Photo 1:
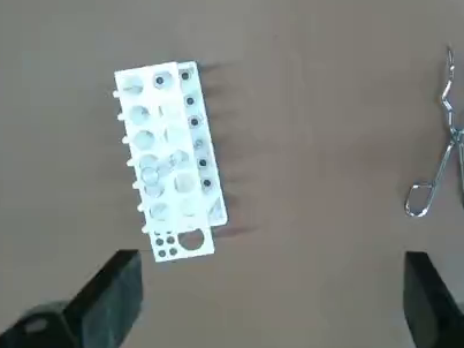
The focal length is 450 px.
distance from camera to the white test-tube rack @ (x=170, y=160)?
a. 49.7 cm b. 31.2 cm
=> a
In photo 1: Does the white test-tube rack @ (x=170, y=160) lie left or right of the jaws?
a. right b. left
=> b
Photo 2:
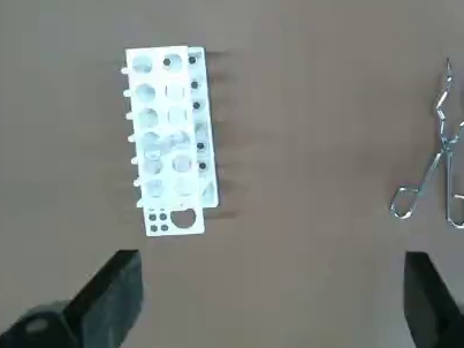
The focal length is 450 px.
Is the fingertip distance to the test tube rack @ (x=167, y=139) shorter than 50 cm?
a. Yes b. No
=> a
